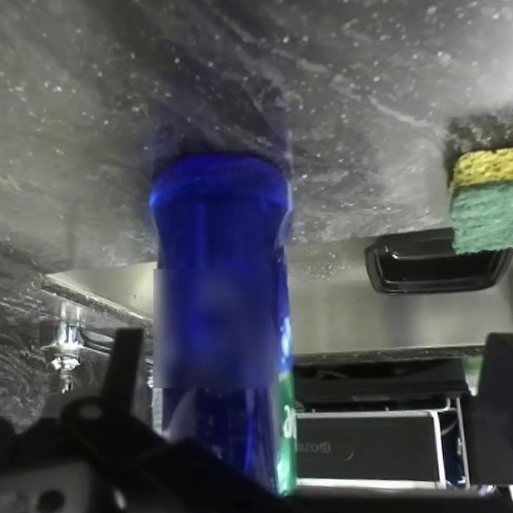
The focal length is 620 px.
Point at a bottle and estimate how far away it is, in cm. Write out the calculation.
Location: (220, 193)
Edges: (155, 325), (288, 323)
Size in pixels = √((288 − 155)² + (325 − 323)²) = 133 px
True size ≈ 5.0 cm
Depth = focal length × true size ÷ size in pixels = 620 × 5.0 ÷ 133 = 23.3 cm
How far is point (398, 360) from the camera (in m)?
0.854
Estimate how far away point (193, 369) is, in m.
0.215
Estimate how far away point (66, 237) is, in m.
0.349
